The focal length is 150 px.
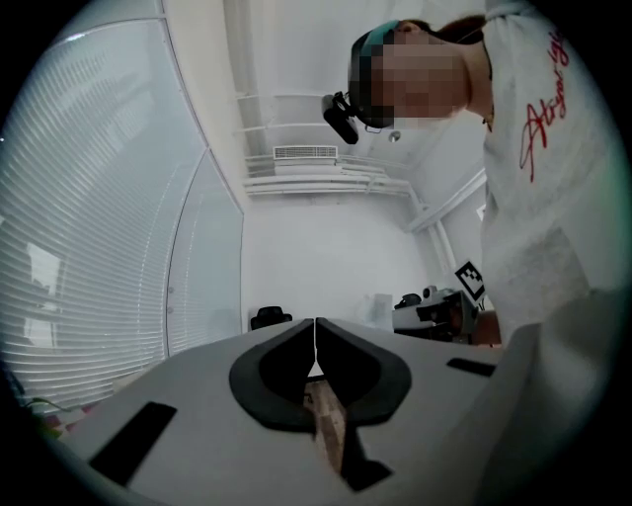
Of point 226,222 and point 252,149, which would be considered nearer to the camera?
point 226,222

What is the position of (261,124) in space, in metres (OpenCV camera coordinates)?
(-0.776, -1.844, 1.697)

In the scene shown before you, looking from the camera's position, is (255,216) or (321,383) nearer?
(321,383)

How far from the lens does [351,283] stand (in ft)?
6.575

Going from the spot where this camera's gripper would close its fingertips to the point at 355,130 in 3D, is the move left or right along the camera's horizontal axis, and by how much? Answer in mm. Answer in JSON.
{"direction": "right", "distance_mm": 51}

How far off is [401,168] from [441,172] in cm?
71.9

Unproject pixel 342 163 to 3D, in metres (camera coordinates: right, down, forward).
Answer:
(0.432, -1.385, 2.132)

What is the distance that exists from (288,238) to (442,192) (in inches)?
100.75

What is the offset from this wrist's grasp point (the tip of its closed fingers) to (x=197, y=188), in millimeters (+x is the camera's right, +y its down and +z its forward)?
(-888, -528, 793)

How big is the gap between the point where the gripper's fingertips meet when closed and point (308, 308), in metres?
1.856

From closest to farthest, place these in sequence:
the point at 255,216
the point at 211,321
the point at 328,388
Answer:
the point at 211,321 → the point at 328,388 → the point at 255,216

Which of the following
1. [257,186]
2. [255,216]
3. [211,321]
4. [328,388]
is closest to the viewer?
[211,321]

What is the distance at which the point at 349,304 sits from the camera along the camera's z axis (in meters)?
1.889

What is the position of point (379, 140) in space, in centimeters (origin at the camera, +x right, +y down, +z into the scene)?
(106.4, -181.2, 199.8)

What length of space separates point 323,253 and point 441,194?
84.72 inches

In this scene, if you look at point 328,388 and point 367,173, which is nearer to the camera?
point 328,388

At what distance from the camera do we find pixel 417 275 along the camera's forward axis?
2152 mm

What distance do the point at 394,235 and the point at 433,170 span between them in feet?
4.416

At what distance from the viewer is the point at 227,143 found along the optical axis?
130.3cm

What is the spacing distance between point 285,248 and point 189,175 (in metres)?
1.480

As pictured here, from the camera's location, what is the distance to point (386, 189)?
2.319 m

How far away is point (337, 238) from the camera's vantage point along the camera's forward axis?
2246mm

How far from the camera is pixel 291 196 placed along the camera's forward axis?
249.3 cm

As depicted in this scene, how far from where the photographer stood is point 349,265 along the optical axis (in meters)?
2.104

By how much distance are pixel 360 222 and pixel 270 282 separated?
1.707 metres

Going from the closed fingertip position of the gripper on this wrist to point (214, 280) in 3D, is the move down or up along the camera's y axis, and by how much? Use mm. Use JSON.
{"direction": "down", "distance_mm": 193}

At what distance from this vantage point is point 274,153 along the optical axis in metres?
1.690
